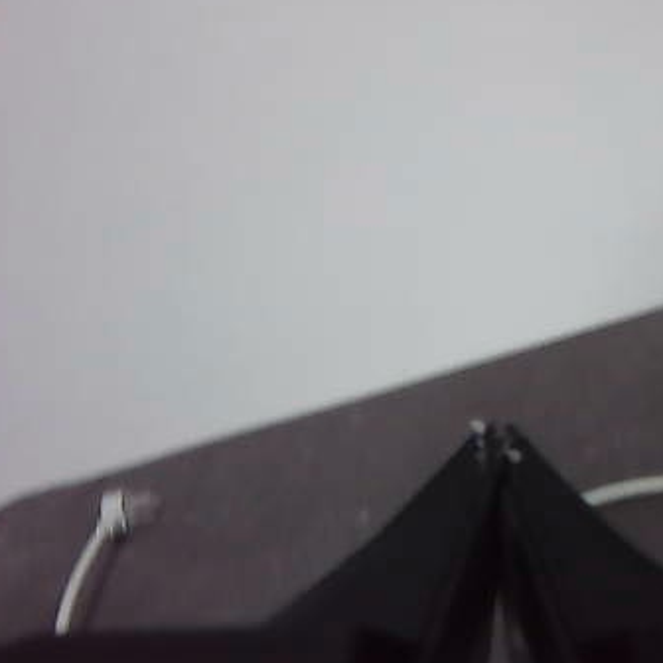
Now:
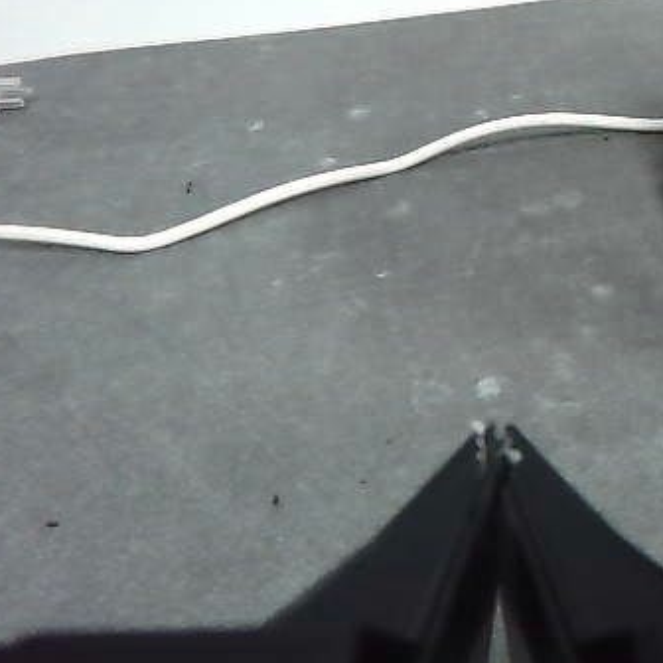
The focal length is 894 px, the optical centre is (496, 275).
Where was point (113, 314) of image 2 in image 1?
out of view
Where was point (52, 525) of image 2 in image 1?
out of view
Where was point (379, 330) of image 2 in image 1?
out of view
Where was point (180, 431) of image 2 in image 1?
out of view
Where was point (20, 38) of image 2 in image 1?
[142, 441]
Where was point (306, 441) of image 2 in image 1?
out of view
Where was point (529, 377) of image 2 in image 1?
out of view
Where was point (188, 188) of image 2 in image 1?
hidden
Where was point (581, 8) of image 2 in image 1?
[629, 333]
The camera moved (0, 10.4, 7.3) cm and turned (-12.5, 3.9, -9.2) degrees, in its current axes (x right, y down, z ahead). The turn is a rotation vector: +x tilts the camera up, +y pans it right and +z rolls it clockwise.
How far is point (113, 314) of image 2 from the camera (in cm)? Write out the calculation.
In image 1: out of view, so can't triangulate
Depth by eye: about 39.0 cm
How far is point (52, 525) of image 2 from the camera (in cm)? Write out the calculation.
In image 1: out of view, so can't triangulate
Depth by eye: about 28.9 cm
